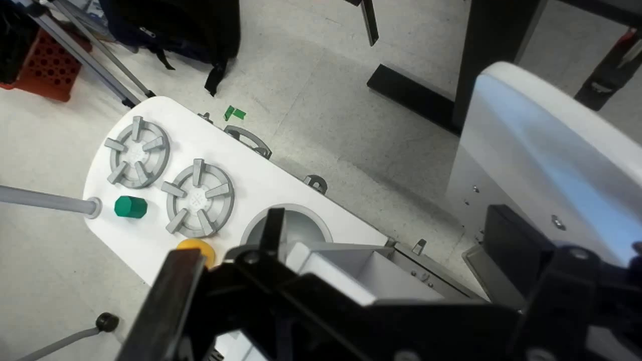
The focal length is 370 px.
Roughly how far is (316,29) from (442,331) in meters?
1.197

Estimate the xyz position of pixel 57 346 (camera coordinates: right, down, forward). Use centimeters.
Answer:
(-72.7, 45.9, 101.9)

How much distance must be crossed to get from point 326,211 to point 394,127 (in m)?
0.542

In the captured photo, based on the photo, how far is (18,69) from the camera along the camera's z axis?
1.210 metres

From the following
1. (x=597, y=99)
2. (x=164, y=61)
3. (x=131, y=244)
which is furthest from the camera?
(x=164, y=61)

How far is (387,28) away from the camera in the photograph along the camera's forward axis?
110.7cm

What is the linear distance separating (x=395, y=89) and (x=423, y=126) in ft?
0.445

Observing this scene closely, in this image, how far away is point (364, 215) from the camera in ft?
3.360

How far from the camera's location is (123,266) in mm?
1223

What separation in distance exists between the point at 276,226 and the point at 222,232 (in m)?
0.515

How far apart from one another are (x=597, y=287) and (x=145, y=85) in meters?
1.444

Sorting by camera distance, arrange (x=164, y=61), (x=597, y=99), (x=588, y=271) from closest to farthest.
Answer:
(x=588, y=271) → (x=597, y=99) → (x=164, y=61)

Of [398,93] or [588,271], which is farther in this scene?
[398,93]

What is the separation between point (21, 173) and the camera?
1.428m

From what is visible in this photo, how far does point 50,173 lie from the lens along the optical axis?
138.1cm

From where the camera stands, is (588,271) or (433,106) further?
(433,106)

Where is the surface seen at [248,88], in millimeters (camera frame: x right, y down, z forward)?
(-234, -301, 1194)

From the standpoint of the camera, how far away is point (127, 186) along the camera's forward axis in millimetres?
683

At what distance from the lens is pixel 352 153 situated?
1065 mm

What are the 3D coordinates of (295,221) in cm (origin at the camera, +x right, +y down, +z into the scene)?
(-4.3, 6.8, 60.9)

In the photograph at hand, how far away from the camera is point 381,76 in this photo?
42.39 inches

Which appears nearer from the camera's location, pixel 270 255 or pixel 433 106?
pixel 270 255

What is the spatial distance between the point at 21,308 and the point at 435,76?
160.8 centimetres
